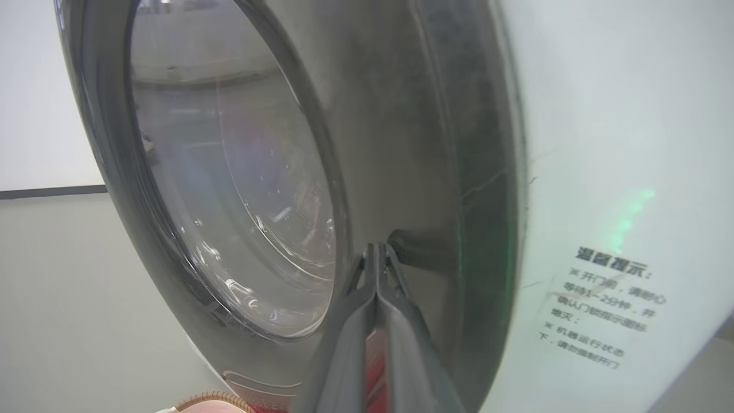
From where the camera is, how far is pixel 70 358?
20.74 inches

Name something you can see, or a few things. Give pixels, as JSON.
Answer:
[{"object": "printed notice", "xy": [607, 309]}, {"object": "washing machine door", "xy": [436, 144]}, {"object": "glass bowl", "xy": [240, 190]}]

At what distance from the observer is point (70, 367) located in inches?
20.25

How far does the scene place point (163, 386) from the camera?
50.3cm
